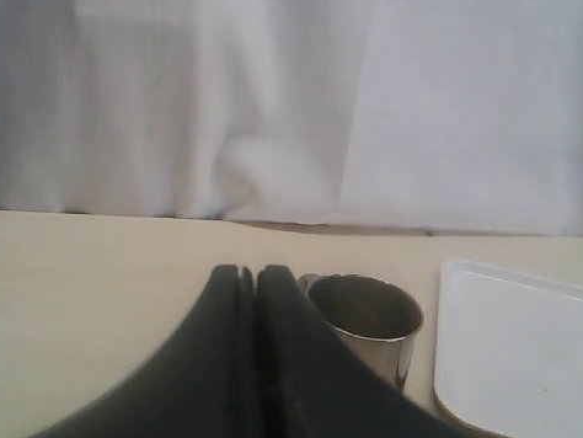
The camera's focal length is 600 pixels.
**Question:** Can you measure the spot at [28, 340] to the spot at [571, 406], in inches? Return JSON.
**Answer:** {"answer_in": 16.5}

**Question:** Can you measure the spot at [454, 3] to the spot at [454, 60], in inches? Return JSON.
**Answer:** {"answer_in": 2.4}

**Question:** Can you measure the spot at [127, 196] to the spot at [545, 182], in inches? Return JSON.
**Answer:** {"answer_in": 19.6}

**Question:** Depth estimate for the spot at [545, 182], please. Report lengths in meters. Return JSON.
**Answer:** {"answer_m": 0.755}

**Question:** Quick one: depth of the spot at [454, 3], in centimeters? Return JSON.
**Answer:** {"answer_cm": 64.4}

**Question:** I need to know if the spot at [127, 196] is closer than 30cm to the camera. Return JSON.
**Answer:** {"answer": false}

